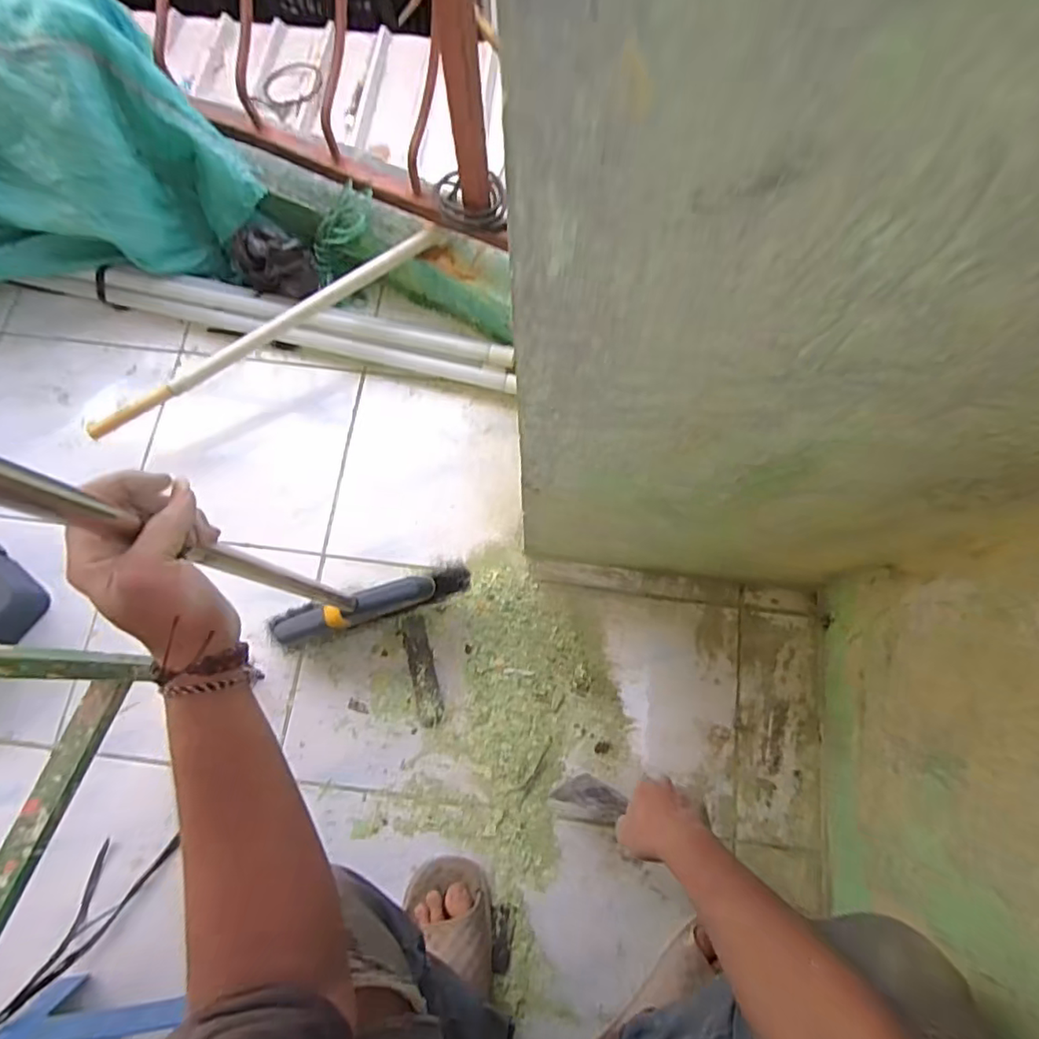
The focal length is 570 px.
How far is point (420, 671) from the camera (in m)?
0.781
